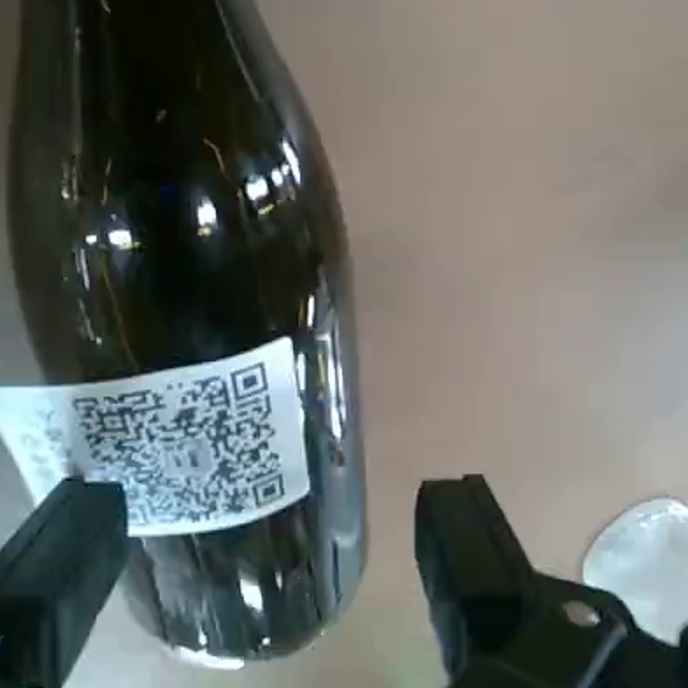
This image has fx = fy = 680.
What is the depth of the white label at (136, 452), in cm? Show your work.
True span: about 6.9 cm
Endpoints: (20, 472), (302, 425)
Span in pixels = sqrt((302 - 20)^2 + (472 - 425)^2) = 286 px
Distance = focal length * true span / span in pixels = 680 * 6.9 / 286 = 16.4 cm
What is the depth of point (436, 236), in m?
0.27
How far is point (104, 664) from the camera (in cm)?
30.9
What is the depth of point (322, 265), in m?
0.17
